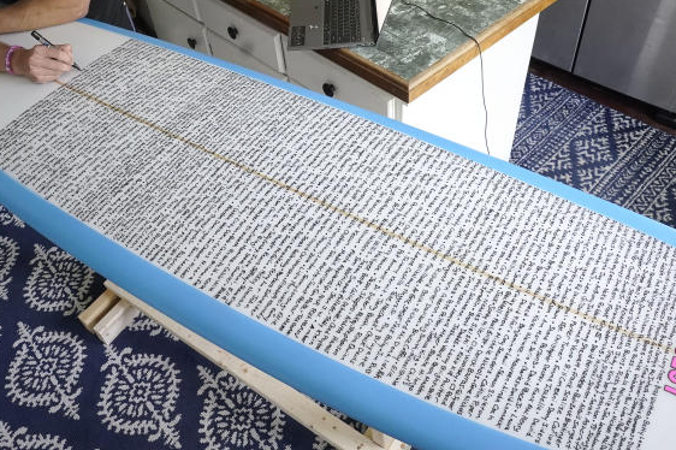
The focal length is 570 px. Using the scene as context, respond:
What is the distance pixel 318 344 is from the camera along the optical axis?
0.95 m

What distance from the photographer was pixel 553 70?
296 centimetres

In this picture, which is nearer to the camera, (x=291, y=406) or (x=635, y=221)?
(x=635, y=221)

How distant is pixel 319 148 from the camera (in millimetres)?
1223

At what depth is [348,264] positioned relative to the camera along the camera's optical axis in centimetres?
102

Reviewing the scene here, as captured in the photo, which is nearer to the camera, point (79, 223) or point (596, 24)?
point (79, 223)

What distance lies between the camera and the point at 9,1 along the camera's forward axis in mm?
1800

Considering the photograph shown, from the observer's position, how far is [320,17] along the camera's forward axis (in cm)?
165

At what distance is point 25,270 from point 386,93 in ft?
5.43

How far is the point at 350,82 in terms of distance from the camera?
1.60m

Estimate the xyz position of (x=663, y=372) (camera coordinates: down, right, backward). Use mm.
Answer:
(224, 499, -853)

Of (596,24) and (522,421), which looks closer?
(522,421)

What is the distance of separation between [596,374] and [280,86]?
97 cm

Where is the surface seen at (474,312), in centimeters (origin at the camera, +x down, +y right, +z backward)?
(14, 23, -94)

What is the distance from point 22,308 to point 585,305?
2.03 metres

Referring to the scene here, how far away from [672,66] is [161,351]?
8.11ft

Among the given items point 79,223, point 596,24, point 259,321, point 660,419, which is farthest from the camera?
point 596,24

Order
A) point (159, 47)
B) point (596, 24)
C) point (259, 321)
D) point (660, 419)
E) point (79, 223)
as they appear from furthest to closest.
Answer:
point (596, 24) → point (159, 47) → point (79, 223) → point (259, 321) → point (660, 419)

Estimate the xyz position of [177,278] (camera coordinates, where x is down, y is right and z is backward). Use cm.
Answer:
(9, -29, -106)

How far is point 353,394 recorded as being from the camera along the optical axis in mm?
900

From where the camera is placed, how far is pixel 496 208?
42.7 inches

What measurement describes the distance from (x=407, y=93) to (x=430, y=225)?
1.63 ft

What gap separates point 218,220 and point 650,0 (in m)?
2.26
